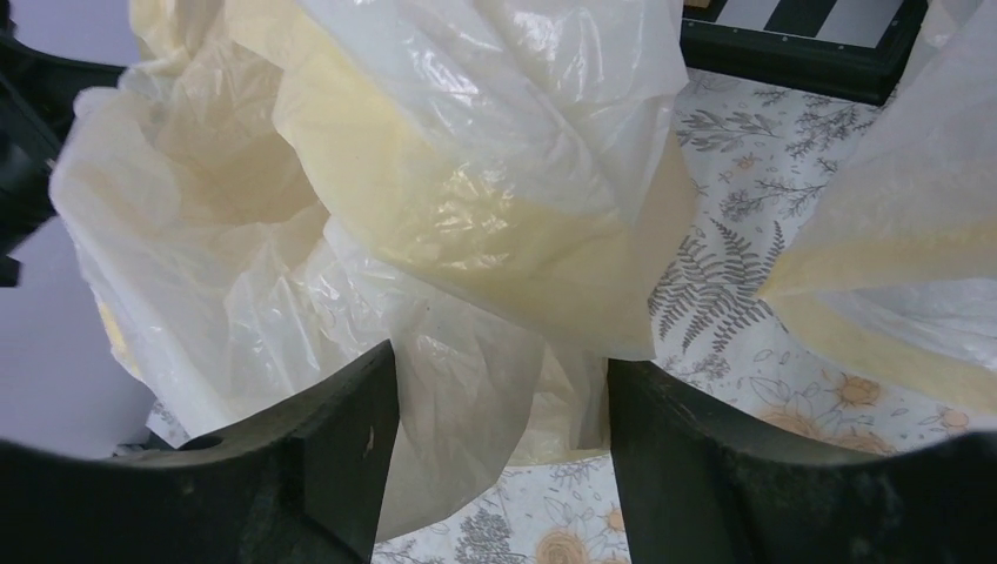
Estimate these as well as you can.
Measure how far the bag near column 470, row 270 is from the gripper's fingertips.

~35 mm

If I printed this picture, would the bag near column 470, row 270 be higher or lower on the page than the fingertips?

higher

